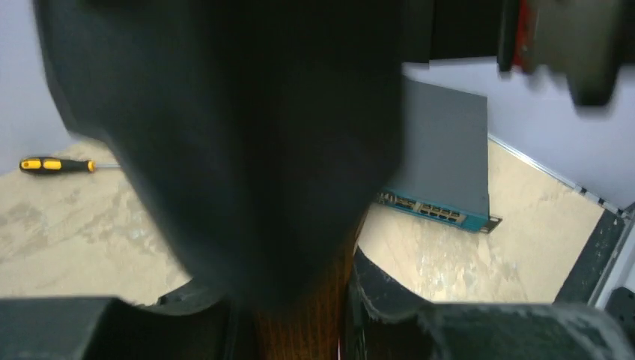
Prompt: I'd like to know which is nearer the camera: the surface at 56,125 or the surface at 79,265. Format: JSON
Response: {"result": "surface at 79,265"}

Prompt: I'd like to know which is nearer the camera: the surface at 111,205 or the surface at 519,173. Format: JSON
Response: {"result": "surface at 111,205"}

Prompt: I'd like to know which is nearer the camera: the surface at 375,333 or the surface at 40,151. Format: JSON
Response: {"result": "surface at 375,333"}

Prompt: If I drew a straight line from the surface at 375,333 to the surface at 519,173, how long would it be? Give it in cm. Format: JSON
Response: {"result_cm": 62.3}

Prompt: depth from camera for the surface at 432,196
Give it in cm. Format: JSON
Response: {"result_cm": 47.3}

